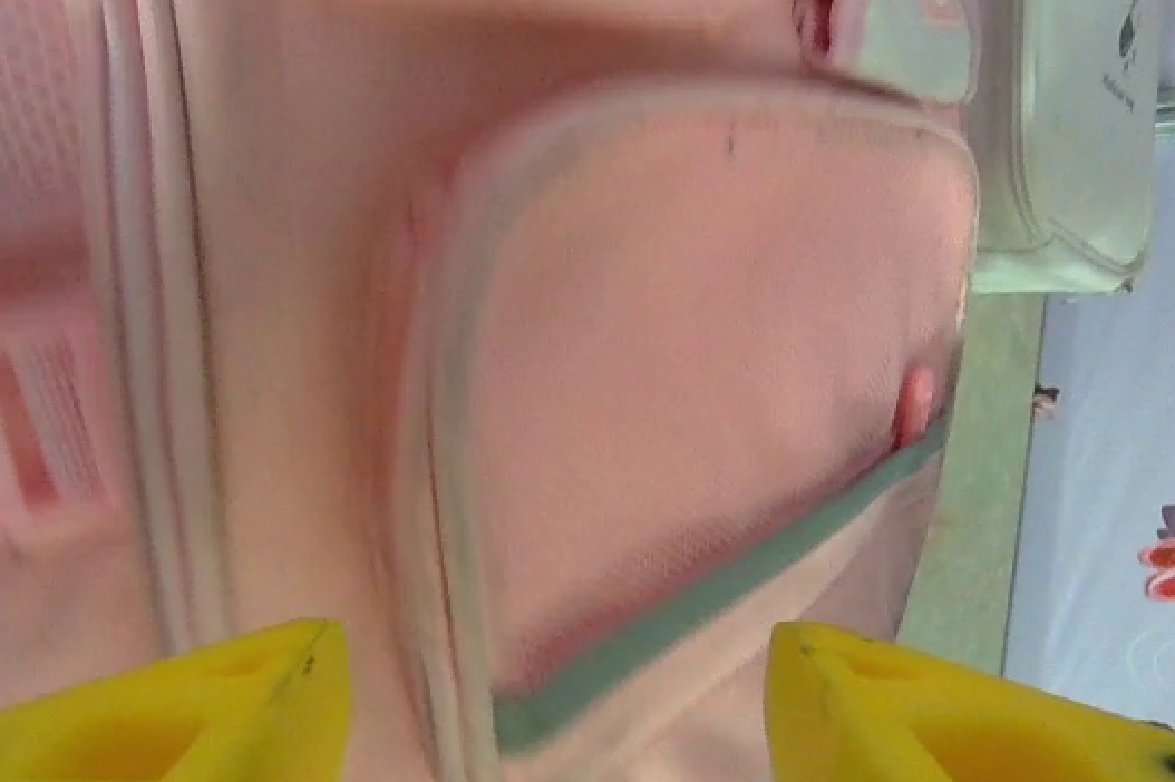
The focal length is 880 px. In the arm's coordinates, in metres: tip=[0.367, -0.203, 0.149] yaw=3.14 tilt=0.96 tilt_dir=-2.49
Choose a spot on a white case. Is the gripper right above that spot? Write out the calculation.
White case: pixel (1082, 47)
Where the gripper would land: (339, 547)
Error right in the image ≈ 0.381 m
Error up in the image ≈ 0.165 m
Image right, in the arm's axes = (cos(yaw), sin(yaw)) = (cos(3.14), sin(3.14)) = (-1.000, 0.002)
Image up, in the arm's axes = (-sin(yaw), cos(yaw)) = (-0.002, -1.000)
Move = error right × image right + error up × image up = 0.381 × (-1.000, 0.002) + 0.165 × (-0.002, -1.000) = (-0.381, -0.164) m
Goal = tip + move = (0.367, -0.203) + (-0.381, -0.164) = (-0.014, -0.367) m
Length of the move = √((-0.381)² + (-0.164)²) = 0.415 m
Lined up (within 0.02 m)? 0.415 ≥ 0.02, so no
